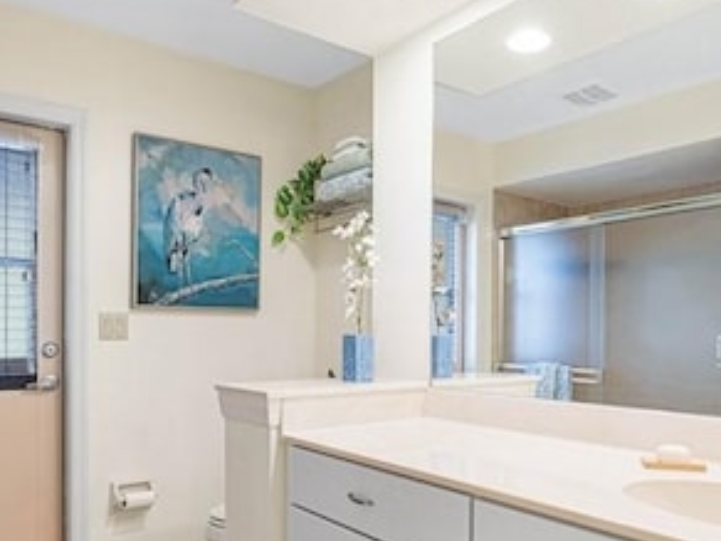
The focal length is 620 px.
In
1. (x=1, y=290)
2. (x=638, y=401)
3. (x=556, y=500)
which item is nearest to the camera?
(x=556, y=500)

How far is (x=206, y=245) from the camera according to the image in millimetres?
2752

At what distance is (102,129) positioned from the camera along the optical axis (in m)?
2.57

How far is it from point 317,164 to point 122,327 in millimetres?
1136

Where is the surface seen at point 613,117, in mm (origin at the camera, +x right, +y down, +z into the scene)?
(651, -382, 1610)

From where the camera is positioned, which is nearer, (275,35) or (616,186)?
(616,186)

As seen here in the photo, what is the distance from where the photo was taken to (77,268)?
96.3 inches

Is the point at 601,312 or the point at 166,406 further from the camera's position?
the point at 166,406

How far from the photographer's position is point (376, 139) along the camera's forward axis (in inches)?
91.6

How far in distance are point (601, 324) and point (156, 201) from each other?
6.05 feet

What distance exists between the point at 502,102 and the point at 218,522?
1803mm

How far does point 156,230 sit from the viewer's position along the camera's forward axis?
2625mm

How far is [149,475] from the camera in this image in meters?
2.54

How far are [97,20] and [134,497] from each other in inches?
73.3

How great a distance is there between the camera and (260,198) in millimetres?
2931

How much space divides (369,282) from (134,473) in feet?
4.05

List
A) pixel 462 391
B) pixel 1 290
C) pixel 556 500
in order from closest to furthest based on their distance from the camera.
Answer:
pixel 556 500 → pixel 462 391 → pixel 1 290

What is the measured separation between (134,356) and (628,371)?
191cm

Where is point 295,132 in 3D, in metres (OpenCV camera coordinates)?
(-0.31, -0.65, 3.11)

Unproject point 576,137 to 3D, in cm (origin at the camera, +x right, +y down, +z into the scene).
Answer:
(59, -35, 171)

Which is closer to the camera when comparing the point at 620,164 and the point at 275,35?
the point at 620,164

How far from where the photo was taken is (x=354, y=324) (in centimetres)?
273

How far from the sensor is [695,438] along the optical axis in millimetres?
1319
